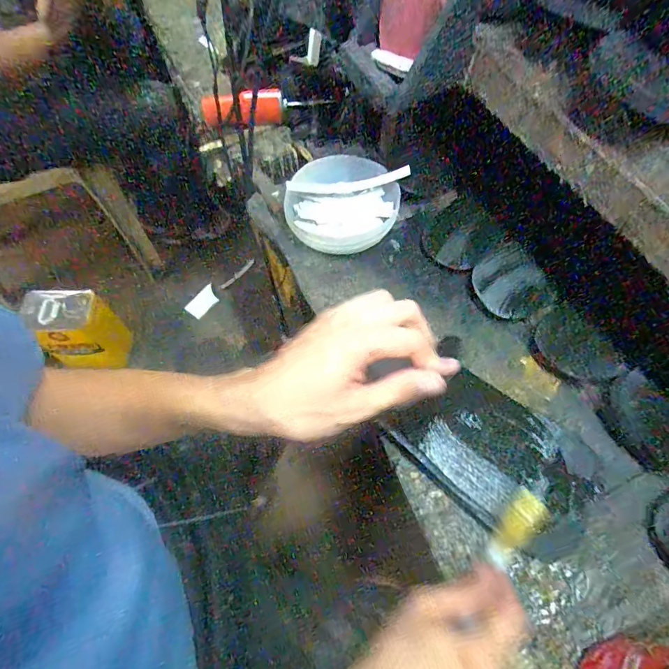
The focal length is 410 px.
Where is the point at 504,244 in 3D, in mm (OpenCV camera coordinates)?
(203, -107, 485)

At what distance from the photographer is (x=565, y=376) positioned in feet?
1.485

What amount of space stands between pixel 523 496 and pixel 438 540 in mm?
90

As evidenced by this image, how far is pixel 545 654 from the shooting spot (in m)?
0.339

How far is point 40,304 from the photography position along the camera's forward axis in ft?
3.058

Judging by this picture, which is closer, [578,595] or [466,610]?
[466,610]

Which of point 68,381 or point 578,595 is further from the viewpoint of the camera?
point 578,595

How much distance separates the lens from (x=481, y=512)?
37.4cm

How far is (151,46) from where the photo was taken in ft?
1.872

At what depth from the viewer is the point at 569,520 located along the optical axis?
0.382 meters

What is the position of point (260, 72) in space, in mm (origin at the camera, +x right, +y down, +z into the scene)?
(-111, -389, 604)

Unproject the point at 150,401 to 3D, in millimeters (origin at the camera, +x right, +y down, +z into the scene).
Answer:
(-136, 49, 300)

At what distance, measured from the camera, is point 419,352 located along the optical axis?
0.925ft

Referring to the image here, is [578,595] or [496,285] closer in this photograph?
[578,595]

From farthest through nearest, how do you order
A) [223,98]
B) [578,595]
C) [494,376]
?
[223,98]
[494,376]
[578,595]

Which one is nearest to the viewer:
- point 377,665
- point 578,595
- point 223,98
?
point 377,665

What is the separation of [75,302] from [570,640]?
3.508 feet

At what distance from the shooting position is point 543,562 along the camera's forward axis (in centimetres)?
37.2

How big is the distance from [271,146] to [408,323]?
20.19 inches

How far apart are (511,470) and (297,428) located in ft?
0.793

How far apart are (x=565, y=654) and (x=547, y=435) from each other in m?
0.182

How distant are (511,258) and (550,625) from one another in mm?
366

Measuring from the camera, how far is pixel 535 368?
1.541 feet
